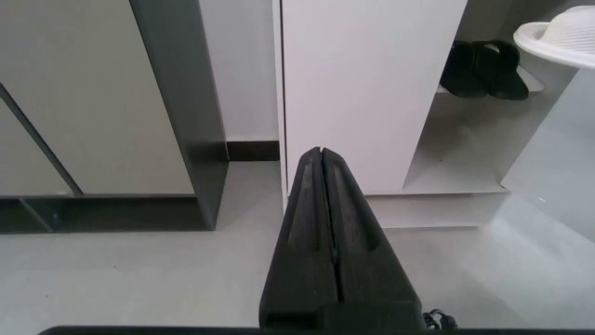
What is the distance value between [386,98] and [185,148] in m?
0.372

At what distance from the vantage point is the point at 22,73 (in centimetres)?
46.8

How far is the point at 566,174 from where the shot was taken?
58.0 cm

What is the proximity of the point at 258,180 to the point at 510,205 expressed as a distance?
0.703m

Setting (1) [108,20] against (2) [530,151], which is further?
(2) [530,151]

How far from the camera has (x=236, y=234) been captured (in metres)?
0.780

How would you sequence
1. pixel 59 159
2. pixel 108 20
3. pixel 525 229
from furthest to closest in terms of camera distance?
pixel 525 229
pixel 59 159
pixel 108 20

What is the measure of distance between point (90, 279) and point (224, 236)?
31.1 cm

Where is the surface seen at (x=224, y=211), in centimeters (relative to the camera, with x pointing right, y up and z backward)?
(-19.4, -10.8, -82.8)

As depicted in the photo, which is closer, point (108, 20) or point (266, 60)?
point (108, 20)

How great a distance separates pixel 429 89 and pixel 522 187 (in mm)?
356

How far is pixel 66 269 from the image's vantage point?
0.717 meters

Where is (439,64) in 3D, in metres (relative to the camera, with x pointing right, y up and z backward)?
(0.220, 0.165, -0.472)

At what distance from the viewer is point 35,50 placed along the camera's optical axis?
44.2 centimetres

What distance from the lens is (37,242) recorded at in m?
0.764

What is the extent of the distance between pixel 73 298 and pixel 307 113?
2.133 ft

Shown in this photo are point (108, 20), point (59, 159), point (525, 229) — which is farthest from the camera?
point (525, 229)

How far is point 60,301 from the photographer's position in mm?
667

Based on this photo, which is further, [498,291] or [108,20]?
[498,291]

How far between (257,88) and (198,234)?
1.333 feet

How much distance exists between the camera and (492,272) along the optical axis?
72.1cm

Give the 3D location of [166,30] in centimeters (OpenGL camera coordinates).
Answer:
(-20.8, 22.6, -49.0)

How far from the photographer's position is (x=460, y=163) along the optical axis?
75.6cm
